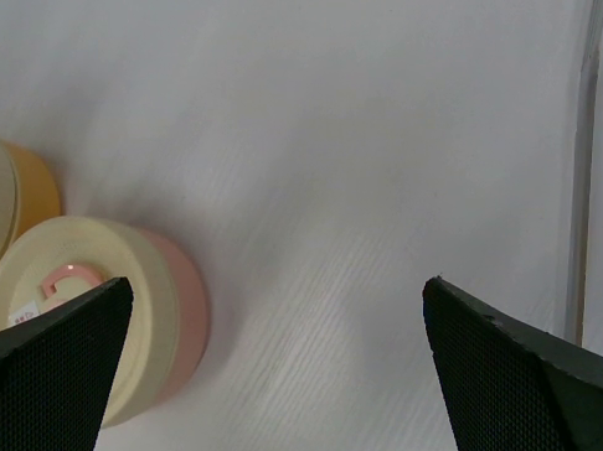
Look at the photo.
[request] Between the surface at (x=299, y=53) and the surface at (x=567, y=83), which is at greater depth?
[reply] the surface at (x=299, y=53)
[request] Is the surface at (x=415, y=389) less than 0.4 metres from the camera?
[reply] yes
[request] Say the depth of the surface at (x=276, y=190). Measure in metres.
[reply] 0.289 metres
